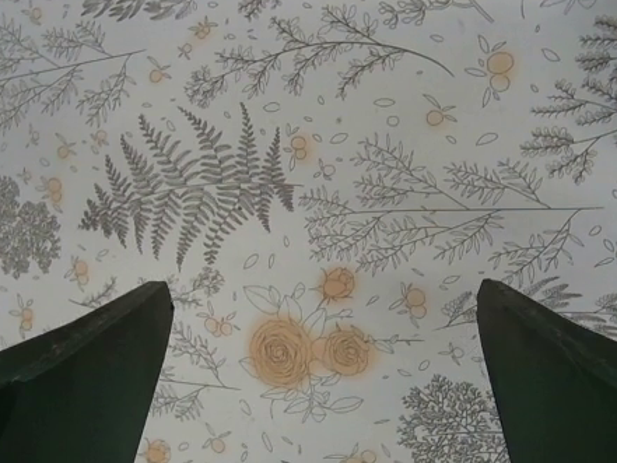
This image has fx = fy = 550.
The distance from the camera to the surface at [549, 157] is 270 mm.
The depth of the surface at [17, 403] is 79 mm.
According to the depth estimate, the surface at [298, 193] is 319 mm from the camera.
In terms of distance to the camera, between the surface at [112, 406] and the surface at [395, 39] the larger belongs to the surface at [395, 39].
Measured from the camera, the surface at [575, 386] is 89 mm away.
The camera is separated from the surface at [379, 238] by 304 mm.
